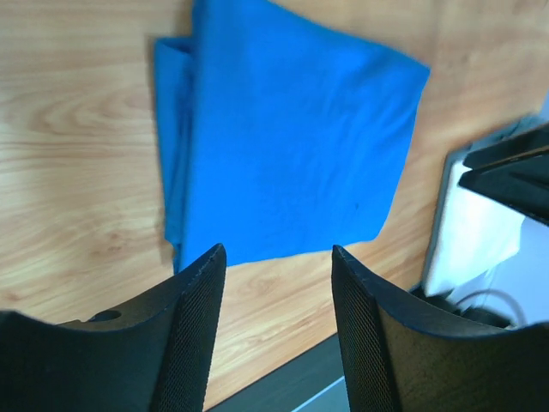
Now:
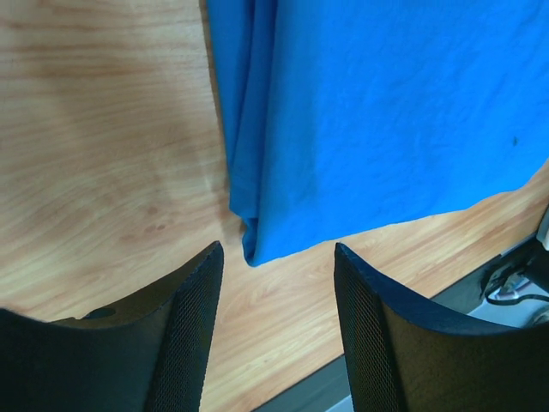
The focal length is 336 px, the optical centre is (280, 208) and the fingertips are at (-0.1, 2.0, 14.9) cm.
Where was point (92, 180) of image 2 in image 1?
[80, 213]
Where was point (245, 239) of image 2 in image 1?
[174, 261]
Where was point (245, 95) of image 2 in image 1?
[176, 171]
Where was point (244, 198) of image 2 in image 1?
[174, 231]
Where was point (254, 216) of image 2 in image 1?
[179, 242]
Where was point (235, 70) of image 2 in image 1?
[171, 157]
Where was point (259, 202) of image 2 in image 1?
[182, 232]
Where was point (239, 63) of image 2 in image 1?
[174, 154]
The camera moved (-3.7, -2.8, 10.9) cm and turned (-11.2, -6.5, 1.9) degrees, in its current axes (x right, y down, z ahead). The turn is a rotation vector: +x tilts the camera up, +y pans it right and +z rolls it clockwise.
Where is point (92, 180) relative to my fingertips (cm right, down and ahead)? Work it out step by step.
Match in image 1: (80, 213)
Lens distortion: small, but the point shifts too little to triangulate reliably
Depth by eye ≈ 14.0 cm
Right of the camera = (x − centre x) × depth / focal length = (92 − 280) × 14.0 / 336 = -7.8 cm
Down from the camera = (y − centre y) × depth / focal length = (180 − 208) × 14.0 / 336 = -1.2 cm
From the fingertips = (right, down, depth) − fingertips = (-7.8, -1.2, 14.0) − (-0.1, 2.0, 14.9) = (-7.7, -3.2, -0.9) cm
Would closing now pinch that exact spot? no
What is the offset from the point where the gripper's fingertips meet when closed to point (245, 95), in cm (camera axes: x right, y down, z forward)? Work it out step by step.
Match in image 1: (176, 171)
Lens distortion: small
Without the rotation = (176, 171) rotated by (11.2, 6.5, -1.9) degrees = (211, 107)
Shift in x = 211 − 245 = -34 px
Pixels from centre = 211 − 280 = -69 px
Depth = (focal length × move right − pixels from centre × move ahead) / shift = (336 × (-3.7) − (-69) × 10.9) / (-34) = (-1243.2 − (-752.1)) / (-34) = -491.1 / (-34) = 14.4 cm
Right of the camera = (x − centre x) × depth / focal length = (245 − 280) × 14.4 / 336 = -1.5 cm
Down from the camera = (y − centre y) × depth / focal length = (95 − 208) × 14.4 / 336 = -4.8 cm
From the fingertips = (right, down, depth) − fingertips = (-1.5, -4.8, 14.4) − (-0.1, 2.0, 14.9) = (-1.4, -6.8, -0.5) cm
Would closing now pinch that exact spot? no
